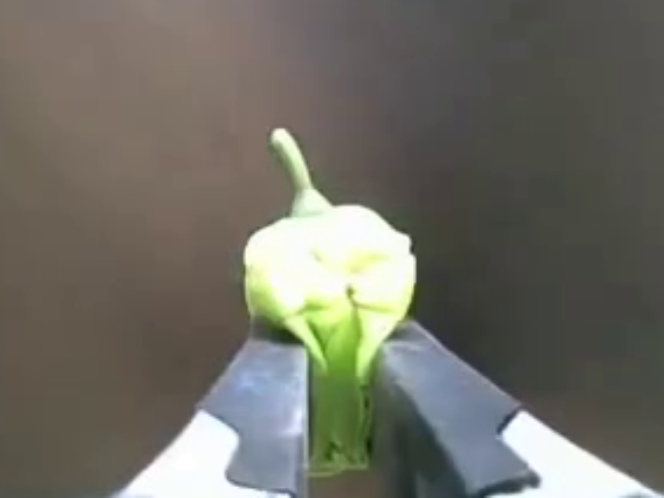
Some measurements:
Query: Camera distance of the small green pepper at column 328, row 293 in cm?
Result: Estimated at 9.7 centimeters.
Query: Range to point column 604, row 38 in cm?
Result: Estimated at 13.6 centimeters.
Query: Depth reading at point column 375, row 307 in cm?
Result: It's about 10.0 centimeters away.
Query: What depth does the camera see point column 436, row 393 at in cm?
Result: The camera is 8.0 centimeters from point column 436, row 393.
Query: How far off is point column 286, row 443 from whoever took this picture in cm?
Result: Its depth is about 6.9 centimeters.
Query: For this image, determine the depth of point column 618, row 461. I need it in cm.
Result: Somewhere near 13.9 centimeters.
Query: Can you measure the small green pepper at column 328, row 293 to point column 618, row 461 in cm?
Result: 7.3 centimeters or so.
